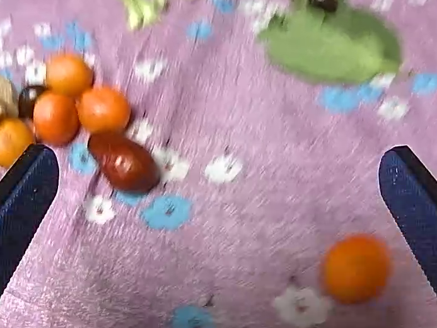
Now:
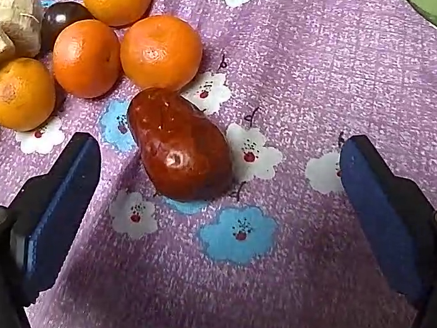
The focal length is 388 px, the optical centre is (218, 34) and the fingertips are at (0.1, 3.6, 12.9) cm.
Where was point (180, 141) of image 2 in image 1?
[122, 151]
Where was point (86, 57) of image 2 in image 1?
[55, 116]
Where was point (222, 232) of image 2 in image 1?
[156, 212]
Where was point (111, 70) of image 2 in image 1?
[72, 125]
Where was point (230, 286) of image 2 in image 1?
[166, 243]
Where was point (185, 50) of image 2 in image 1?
[120, 107]
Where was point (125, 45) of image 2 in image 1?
[80, 106]
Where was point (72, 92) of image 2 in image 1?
[47, 140]
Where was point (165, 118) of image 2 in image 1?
[111, 141]
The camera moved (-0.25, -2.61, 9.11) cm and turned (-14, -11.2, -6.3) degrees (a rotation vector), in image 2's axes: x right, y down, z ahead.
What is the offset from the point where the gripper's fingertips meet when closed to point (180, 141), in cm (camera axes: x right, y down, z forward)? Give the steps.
Same point in image 1: (122, 151)
Lens distortion: small
With the camera's turn undone = (122, 151) rotated by (14, 11.2, 6.3) degrees = (196, 45)
Parallax in y = 45 - 141 = -96 px
Pixels from centre = 45 - 34 = 11 px
Depth = (focal length * move down - pixels from centre * move ahead) / parallax = (388 * (-2.61) - 11 * 9.11) / (-96) = (-1012.68 - 100.21) / (-96) = -1112.89 / (-96) = 11.6 cm
Right of the camera = (x - centre x) * depth / focal length = (180 - 218) * 11.6 / 388 = -1.1 cm
Down from the camera = (y - centre y) * depth / focal length = (141 - 34) * 11.6 / 388 = 3.2 cm
Offset = (right, down, depth) - fingertips = (-1.1, 3.2, 11.6) - (0.1, 3.6, 12.9) = (-1.2, -0.4, -1.3) cm
Between the fingers? yes
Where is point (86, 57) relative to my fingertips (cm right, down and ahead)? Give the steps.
Same point in image 1: (55, 116)
Lens distortion: too large to triangulate
Depth by eye ~ 15.1 cm
Right of the camera ~ -5.4 cm
Down from the camera ~ 0.9 cm
Offset = (right, down, depth) - fingertips = (-5.4, 0.9, 15.1) - (0.1, 3.6, 12.9) = (-5.5, -2.7, 2.2) cm
Between the fingers? no
